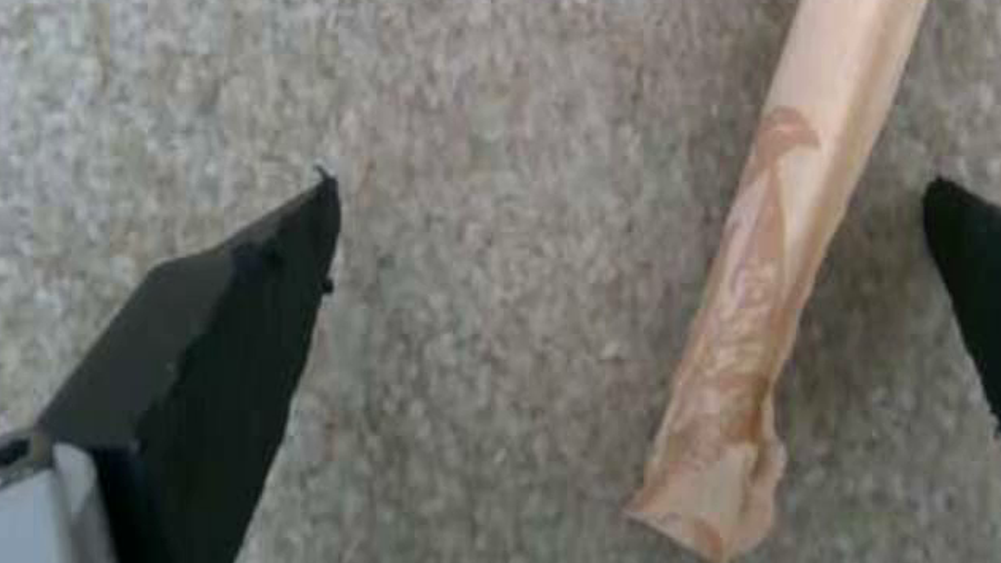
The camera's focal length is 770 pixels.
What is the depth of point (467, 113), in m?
0.132
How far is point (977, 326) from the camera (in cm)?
10.9
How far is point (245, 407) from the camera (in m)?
0.094
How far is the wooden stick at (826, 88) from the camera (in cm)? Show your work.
Real span ~ 1.7 cm
Edge pixels: (776, 72), (886, 109)
Span in the image = sqrt((886 - 776)**2 + (109 - 72)**2) = 116 px
Distance from the camera = focal length * real span / span in the image = 770 * 1.7 / 116 = 11.3 cm
